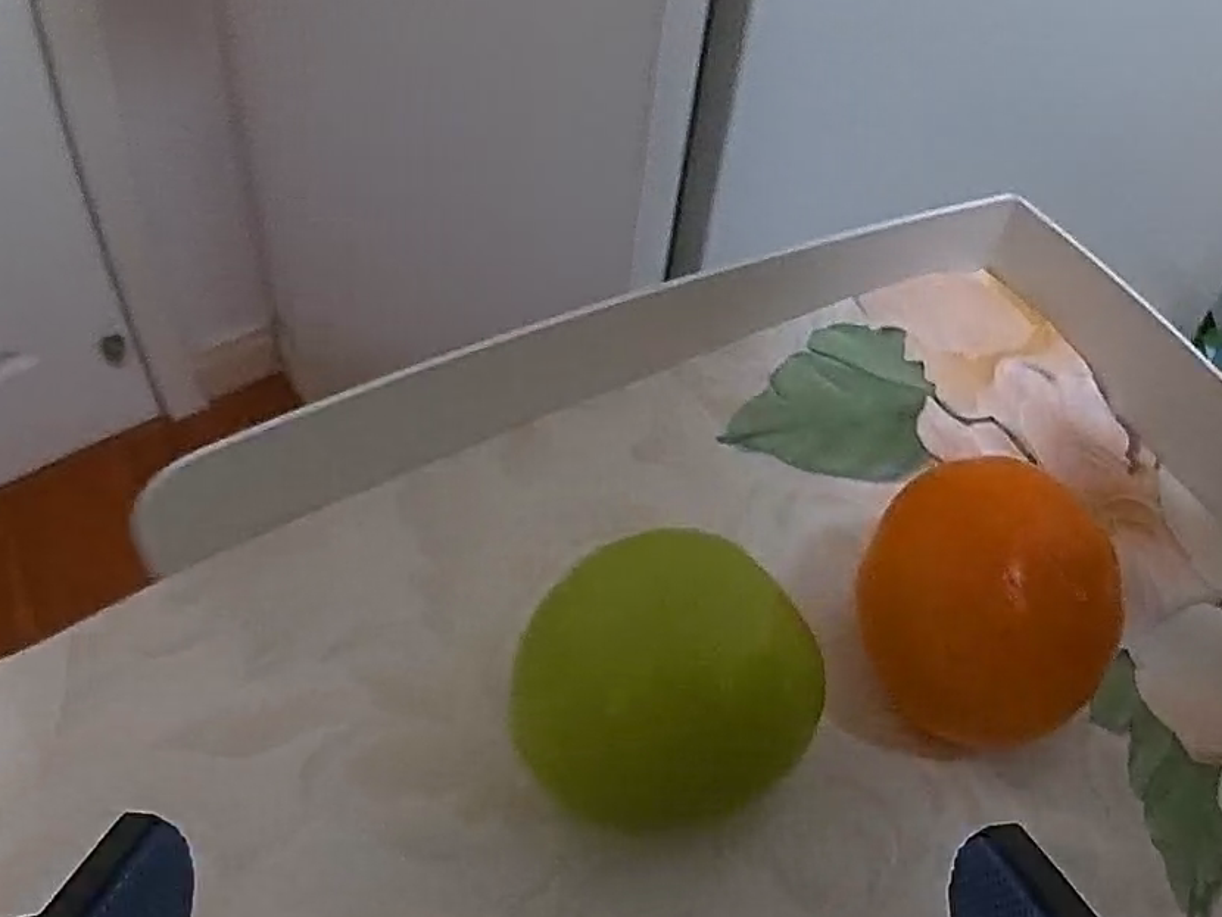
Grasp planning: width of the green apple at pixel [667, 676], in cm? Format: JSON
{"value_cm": 5.3}

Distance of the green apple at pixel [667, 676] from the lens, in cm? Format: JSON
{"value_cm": 14.1}

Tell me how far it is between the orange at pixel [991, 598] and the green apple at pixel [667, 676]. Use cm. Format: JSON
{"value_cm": 6.4}

